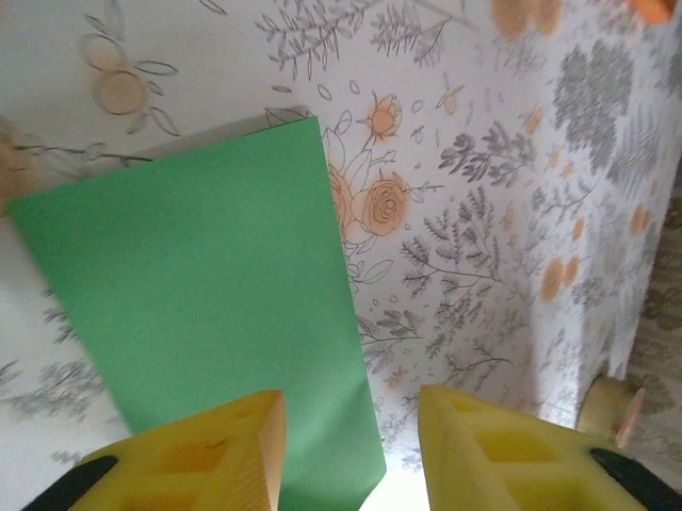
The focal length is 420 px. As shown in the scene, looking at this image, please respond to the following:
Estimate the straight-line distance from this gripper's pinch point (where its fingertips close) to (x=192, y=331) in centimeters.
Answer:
7.3

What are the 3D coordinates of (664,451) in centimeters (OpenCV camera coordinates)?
(48.9, 30.0, 63.0)

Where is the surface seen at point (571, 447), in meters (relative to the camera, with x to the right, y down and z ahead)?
(0.035, 0.030, 0.063)

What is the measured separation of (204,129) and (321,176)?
0.162ft

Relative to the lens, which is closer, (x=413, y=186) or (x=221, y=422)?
(x=221, y=422)

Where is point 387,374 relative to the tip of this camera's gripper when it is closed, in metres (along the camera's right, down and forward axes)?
(0.021, 0.029, 0.128)

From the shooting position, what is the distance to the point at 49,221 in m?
0.109

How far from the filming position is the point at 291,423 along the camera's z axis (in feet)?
0.595

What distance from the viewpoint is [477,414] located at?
0.075m

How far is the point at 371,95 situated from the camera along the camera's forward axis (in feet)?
0.566

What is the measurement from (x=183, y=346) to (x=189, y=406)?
0.024 metres

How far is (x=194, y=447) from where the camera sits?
0.072m

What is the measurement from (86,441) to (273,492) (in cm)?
8.1

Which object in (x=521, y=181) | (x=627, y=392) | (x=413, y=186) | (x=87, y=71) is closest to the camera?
(x=87, y=71)

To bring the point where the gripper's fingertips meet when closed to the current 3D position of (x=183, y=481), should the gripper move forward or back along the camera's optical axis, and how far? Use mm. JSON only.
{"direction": "back", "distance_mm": 35}

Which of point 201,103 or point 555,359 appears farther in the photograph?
point 555,359

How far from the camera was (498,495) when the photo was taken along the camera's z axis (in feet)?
0.174

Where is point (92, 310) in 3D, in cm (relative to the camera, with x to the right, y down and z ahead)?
(-7.4, 1.6, 12.0)

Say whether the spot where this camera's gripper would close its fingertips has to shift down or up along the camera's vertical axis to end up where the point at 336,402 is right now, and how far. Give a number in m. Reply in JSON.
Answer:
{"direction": "down", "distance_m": 0.036}

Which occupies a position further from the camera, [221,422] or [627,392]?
[627,392]

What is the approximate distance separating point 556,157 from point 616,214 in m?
0.176

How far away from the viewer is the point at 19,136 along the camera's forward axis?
0.101 m

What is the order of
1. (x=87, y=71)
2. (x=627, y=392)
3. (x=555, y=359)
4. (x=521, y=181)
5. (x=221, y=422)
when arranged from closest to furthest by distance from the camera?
(x=221, y=422) → (x=87, y=71) → (x=521, y=181) → (x=555, y=359) → (x=627, y=392)

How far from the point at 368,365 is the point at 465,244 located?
9.3 cm

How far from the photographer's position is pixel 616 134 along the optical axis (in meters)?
0.372

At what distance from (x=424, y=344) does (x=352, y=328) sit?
0.064 meters

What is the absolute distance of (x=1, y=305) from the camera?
4.17 inches
